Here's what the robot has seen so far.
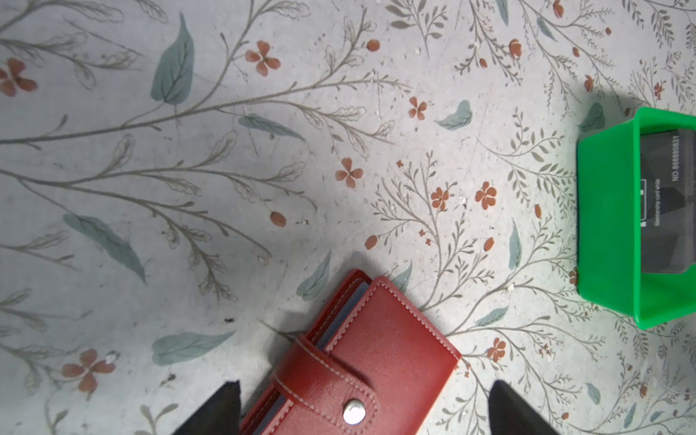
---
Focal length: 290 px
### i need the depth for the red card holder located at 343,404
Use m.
roughly 0.125 metres

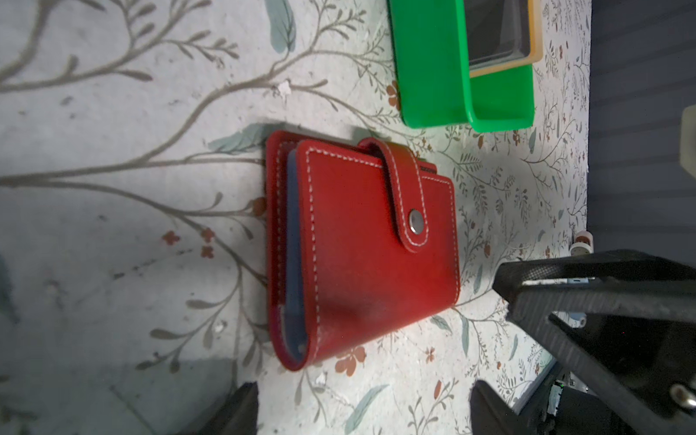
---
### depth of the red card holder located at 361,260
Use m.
roughly 0.105 metres

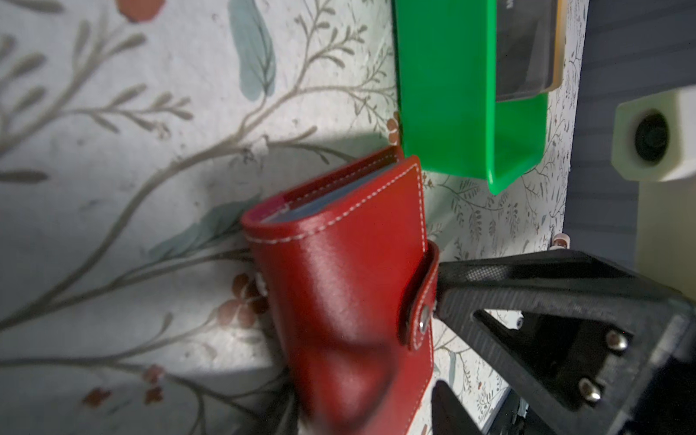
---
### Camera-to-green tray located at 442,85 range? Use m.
roughly 0.106 metres

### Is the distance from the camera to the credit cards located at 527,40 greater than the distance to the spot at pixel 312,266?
yes

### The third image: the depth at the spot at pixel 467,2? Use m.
roughly 0.092 metres

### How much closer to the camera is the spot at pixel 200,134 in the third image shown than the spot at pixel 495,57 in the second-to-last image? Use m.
0.069 metres

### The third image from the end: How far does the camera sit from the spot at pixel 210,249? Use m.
roughly 0.131 metres

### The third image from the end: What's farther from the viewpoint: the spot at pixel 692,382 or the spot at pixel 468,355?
the spot at pixel 692,382

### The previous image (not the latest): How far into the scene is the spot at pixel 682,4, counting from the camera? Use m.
roughly 0.470 metres

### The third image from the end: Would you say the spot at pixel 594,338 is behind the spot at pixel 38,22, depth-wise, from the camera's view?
yes

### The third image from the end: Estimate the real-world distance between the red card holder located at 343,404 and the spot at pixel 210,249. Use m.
roughly 0.086 metres

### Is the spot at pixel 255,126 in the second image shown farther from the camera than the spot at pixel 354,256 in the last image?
yes

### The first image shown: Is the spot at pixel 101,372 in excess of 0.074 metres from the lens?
yes

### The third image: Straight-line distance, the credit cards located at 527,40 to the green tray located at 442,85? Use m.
roughly 0.039 metres

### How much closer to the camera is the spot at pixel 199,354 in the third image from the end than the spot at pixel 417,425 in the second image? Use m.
0.037 metres

